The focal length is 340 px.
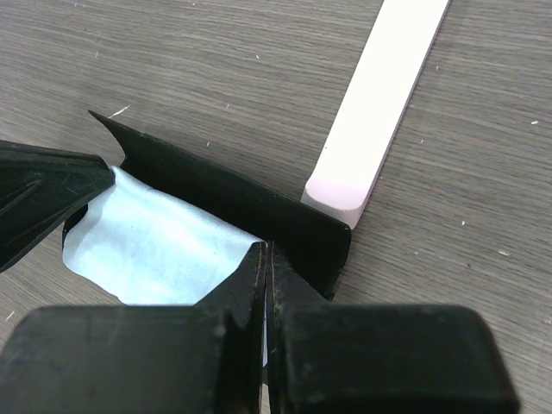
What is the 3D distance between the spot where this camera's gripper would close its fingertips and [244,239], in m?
0.019

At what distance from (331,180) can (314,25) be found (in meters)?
0.105

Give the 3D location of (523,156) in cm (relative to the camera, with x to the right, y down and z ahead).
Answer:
(12.1, -2.6, 16.0)

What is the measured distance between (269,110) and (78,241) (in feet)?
0.461

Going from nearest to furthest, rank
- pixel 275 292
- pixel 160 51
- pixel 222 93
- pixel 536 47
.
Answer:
1. pixel 275 292
2. pixel 536 47
3. pixel 222 93
4. pixel 160 51

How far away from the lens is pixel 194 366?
32 mm

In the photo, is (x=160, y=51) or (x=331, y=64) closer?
(x=331, y=64)

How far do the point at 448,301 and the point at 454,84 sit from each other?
0.110m

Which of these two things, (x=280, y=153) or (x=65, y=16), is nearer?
(x=280, y=153)

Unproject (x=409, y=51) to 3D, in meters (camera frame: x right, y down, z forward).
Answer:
(0.067, -0.077, 0.162)

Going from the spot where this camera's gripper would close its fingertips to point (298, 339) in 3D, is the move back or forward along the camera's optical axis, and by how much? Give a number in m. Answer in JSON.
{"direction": "back", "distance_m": 0.117}

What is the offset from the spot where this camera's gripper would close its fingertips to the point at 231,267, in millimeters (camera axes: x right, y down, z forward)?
(-17, 10, 17)

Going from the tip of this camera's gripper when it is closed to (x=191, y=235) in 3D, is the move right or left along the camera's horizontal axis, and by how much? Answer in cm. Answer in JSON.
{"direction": "left", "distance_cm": 3.9}

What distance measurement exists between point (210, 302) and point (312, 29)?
183 millimetres

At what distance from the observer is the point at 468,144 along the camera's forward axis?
168mm

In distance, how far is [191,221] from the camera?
0.581ft

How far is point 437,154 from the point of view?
0.566ft

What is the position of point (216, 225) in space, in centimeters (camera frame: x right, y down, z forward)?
(-2.7, 0.7, 17.1)

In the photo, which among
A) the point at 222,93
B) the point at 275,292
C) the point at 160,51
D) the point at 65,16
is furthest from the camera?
the point at 65,16

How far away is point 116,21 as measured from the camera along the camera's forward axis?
0.257 metres

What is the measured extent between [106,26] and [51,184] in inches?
6.15

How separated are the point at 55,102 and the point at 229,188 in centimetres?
18.9

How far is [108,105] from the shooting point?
9.79 inches

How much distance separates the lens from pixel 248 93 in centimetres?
21.2

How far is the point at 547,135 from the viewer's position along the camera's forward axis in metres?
0.158

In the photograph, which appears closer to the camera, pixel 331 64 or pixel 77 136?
pixel 331 64

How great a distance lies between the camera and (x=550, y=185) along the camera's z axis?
0.509 ft
